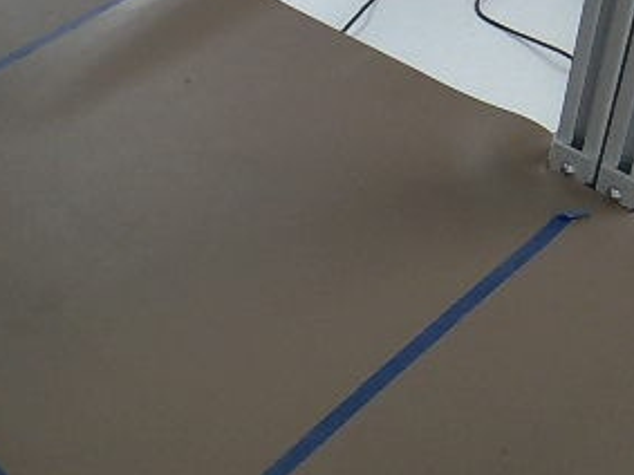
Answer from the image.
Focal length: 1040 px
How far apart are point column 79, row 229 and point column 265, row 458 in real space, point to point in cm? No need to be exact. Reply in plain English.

The estimated distance from point column 265, row 458 to point column 79, row 229 is 21 cm.

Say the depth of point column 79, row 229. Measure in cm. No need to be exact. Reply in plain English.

The image puts point column 79, row 229 at a depth of 64 cm.

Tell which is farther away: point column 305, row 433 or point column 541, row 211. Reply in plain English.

Of the two, point column 305, row 433 and point column 541, row 211, the farther is point column 541, row 211.

